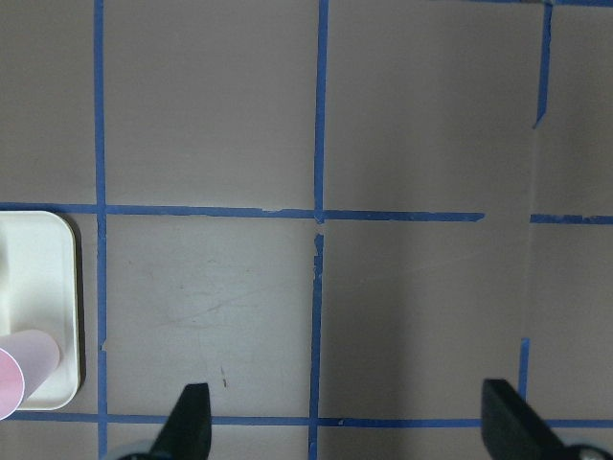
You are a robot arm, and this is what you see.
Q: Say how far the tool tip is from the cup at (29, 352). I need it in cm.
A: 41.0 centimeters
